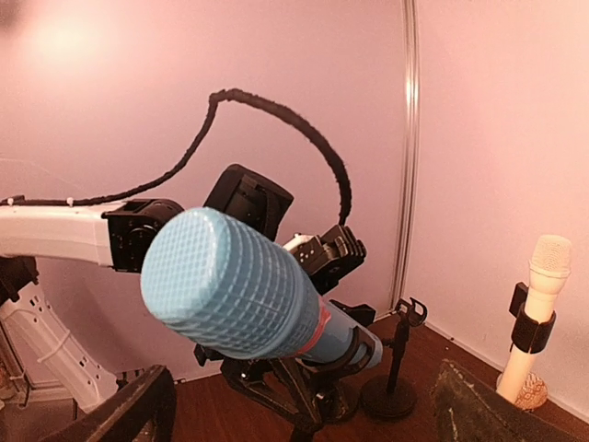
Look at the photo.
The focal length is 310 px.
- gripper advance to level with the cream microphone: 5.4in.
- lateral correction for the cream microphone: 9.6in to the right.
